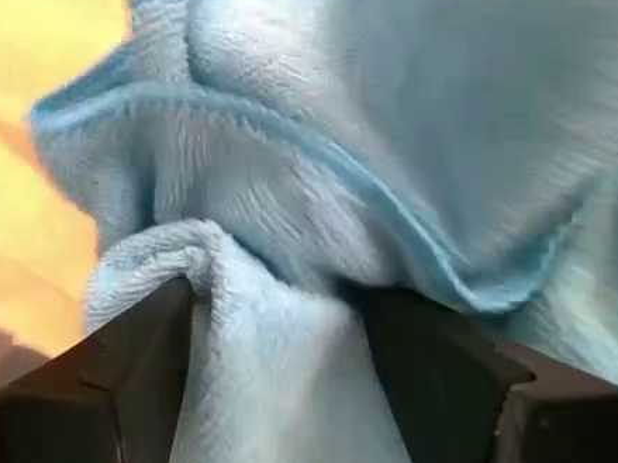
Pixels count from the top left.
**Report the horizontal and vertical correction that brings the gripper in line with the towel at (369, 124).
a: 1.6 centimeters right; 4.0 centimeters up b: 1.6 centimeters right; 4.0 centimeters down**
a

